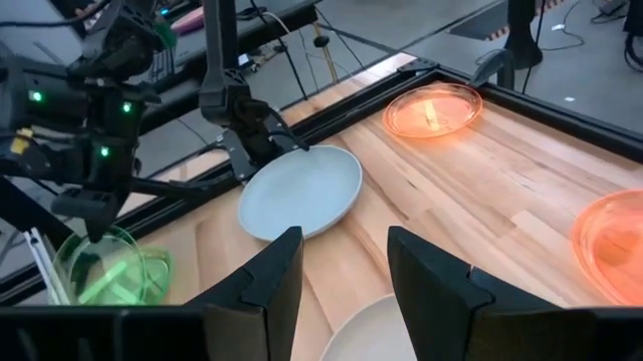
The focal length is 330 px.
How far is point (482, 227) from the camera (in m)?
0.363
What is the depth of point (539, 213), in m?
0.353
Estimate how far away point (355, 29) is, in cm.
342.7
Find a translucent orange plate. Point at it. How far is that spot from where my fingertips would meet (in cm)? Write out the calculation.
Where the fingertips would meet: pixel (351, 237), depth ≈ 10.9 cm
Translucent orange plate: pixel (434, 109), depth ≈ 55.0 cm
Forward = object depth − fingertip depth = 55.0 − 10.9 = 44.1 cm
Right of the fingertips ≈ 18.5 cm
Down from the fingertips ≈ -14.2 cm
Total distance = √(forward² + right² + down²) = √(44.1² + 18.5² + (-14.2)²) = 49.9 cm
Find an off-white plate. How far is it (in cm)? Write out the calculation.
Location: (299, 194)
Edge pixels: (240, 224), (360, 164)
Size in the image = √((360 − 240)² + (224 − 164)²) = 134 px
Real size ≈ 19.2 cm
Distance = focal length × real size ÷ size in the image = 330 × 19.2 ÷ 134 = 47.3 cm
